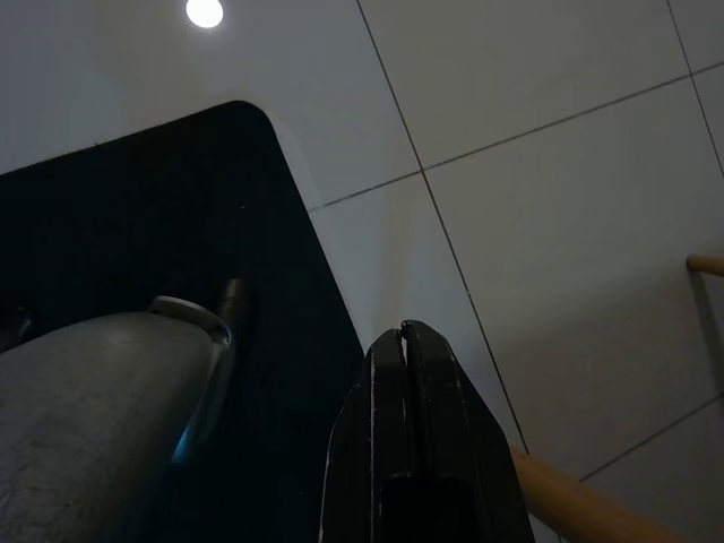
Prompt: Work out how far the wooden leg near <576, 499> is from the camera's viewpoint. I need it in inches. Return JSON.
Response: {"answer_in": 14.1}

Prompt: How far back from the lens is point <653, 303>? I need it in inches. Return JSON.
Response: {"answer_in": 33.0}

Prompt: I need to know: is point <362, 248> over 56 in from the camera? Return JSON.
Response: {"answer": false}

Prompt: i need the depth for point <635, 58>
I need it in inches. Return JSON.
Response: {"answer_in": 32.7}

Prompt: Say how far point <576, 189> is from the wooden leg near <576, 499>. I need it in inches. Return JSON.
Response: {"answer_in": 22.9}

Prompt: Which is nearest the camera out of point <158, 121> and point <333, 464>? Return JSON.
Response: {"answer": "point <333, 464>"}

